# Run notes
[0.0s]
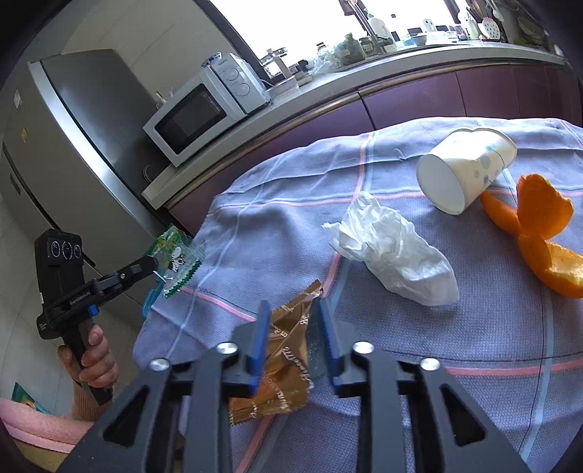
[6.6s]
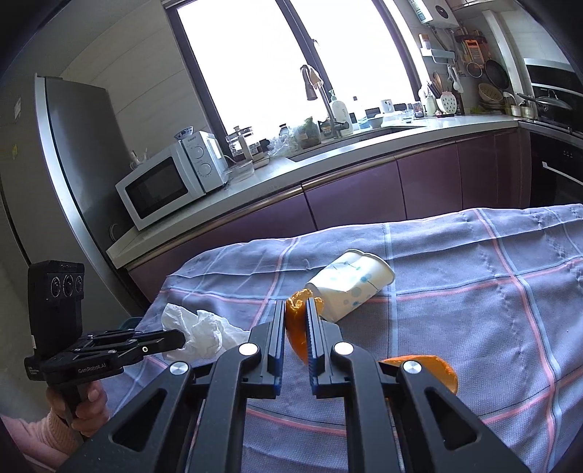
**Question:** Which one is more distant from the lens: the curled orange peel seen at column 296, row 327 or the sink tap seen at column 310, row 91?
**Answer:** the sink tap

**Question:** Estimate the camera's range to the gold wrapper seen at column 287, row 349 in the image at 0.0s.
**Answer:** 11.4 centimetres

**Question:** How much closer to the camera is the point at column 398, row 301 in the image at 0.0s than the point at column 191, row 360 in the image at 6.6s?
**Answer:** 4.1 centimetres

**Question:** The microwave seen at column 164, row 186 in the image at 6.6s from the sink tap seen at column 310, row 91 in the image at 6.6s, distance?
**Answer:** 74.1 centimetres

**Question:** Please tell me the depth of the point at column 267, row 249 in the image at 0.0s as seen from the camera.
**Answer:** 25.1 centimetres

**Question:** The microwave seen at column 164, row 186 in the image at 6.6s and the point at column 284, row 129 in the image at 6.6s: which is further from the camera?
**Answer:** the point at column 284, row 129 in the image at 6.6s

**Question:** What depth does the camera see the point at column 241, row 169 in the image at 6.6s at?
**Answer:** 85.5 centimetres

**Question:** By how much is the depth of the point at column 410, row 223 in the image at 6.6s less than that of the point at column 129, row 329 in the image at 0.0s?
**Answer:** 88.6 centimetres

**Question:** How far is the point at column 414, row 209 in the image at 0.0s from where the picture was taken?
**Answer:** 17.7 centimetres

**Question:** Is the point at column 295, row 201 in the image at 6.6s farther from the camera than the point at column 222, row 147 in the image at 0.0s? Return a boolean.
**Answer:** true

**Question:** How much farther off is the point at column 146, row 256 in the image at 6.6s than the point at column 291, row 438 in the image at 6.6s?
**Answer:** 54.3 centimetres

